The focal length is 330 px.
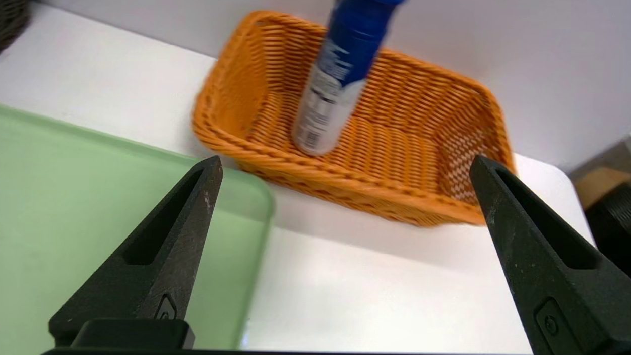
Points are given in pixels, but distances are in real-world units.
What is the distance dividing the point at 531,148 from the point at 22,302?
0.571 m

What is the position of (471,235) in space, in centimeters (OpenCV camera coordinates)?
(17.3, 6.4, 36.0)

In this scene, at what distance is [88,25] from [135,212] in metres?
0.271

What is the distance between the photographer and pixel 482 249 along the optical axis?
1.159 ft

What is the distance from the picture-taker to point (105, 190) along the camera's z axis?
285 mm

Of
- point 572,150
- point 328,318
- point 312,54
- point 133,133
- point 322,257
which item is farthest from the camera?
point 572,150

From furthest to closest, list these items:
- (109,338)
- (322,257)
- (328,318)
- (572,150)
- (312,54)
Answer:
1. (572,150)
2. (312,54)
3. (322,257)
4. (328,318)
5. (109,338)

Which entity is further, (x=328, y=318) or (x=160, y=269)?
(x=328, y=318)

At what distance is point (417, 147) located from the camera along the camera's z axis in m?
0.404

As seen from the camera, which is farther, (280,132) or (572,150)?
(572,150)

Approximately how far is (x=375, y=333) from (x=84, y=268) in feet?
0.786

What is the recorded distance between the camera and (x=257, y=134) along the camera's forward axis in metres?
0.349

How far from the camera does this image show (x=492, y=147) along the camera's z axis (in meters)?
0.333

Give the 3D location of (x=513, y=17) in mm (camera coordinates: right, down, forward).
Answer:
(201, -162, 327)

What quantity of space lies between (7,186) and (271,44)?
10.71 inches

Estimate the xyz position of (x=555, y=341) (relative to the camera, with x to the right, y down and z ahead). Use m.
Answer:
(0.054, 0.037, 0.071)

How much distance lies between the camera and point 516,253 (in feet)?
0.290

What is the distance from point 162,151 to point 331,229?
0.178 meters

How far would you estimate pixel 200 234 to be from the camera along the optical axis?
9.8 centimetres

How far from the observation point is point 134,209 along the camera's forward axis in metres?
0.282

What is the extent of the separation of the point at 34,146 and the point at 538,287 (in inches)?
14.86

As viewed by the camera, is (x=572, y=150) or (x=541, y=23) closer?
(x=541, y=23)

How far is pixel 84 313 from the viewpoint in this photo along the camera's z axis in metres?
0.061
